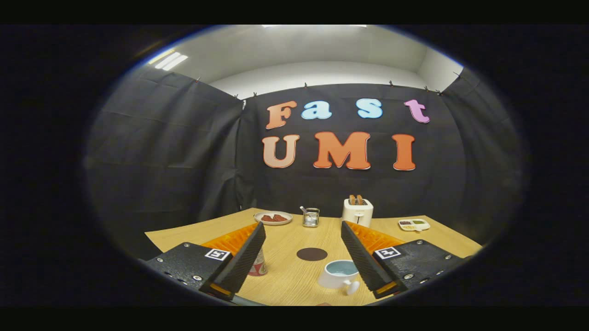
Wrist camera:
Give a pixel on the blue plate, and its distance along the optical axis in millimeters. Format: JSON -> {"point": null, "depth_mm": null}
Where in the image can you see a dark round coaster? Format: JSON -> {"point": [312, 253]}
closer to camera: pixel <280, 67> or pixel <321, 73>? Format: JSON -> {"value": "pixel <321, 73>"}
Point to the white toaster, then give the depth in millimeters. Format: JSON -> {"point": [357, 210], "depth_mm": 599}
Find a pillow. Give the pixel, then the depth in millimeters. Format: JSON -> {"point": null, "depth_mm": null}
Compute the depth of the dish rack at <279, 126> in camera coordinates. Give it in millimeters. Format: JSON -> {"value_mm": null}
